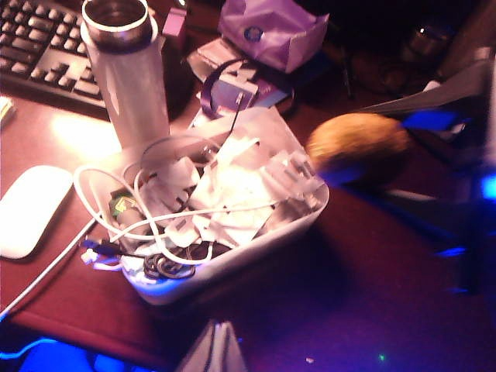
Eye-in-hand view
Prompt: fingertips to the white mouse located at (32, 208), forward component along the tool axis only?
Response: Approx. 268 millimeters

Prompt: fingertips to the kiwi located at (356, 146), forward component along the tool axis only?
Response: Approx. 154 millimeters

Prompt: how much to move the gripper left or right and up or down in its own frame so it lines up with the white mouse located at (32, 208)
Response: Left by 242 millimeters, then down by 134 millimeters

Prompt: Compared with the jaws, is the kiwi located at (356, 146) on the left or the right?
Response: Right

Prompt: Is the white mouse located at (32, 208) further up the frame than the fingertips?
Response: Yes

